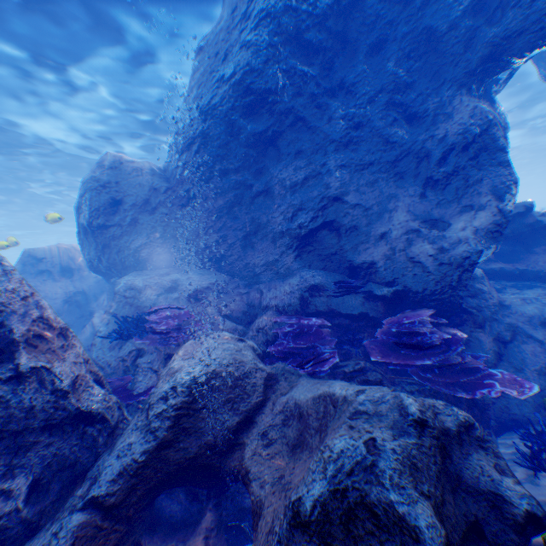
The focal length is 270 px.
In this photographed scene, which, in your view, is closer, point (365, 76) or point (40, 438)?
point (40, 438)

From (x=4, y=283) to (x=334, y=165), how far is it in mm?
6749

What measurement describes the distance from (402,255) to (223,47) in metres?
6.78

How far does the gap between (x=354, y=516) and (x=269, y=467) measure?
1.55 meters

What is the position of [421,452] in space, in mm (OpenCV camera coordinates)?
(1326, 1600, 2432)

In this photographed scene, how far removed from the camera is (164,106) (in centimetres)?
1304

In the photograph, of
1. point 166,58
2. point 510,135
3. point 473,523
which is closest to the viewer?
point 473,523

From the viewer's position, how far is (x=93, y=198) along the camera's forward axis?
7.76 meters

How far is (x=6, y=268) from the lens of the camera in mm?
3842

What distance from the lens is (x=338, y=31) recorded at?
6.54 metres

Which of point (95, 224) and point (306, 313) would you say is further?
point (95, 224)

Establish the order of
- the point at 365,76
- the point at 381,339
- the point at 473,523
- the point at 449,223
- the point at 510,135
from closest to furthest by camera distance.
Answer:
1. the point at 473,523
2. the point at 381,339
3. the point at 449,223
4. the point at 365,76
5. the point at 510,135

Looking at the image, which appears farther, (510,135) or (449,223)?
(510,135)

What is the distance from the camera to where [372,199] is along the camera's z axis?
6816 millimetres

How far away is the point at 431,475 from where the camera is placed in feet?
7.62

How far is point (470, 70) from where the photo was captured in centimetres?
614

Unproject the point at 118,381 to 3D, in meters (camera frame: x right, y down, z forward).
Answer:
(-2.78, 1.95, 4.91)

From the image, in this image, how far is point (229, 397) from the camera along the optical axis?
3.84 m

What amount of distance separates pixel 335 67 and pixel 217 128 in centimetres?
329

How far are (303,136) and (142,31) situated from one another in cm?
713

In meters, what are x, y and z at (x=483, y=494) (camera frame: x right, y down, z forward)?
(2.04, 2.15, 2.65)

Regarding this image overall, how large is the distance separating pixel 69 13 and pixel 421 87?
1032 cm

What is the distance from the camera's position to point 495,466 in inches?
113
